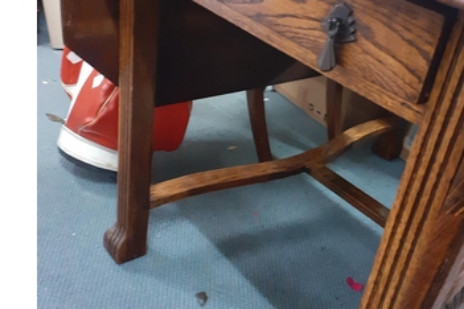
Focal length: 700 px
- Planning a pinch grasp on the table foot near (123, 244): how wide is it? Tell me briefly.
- 9 centimetres wide.
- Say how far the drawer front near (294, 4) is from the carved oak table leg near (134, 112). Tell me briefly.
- Best guess: 52 centimetres.
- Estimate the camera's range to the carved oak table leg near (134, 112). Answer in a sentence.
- The camera is 129 centimetres from the carved oak table leg near (134, 112).
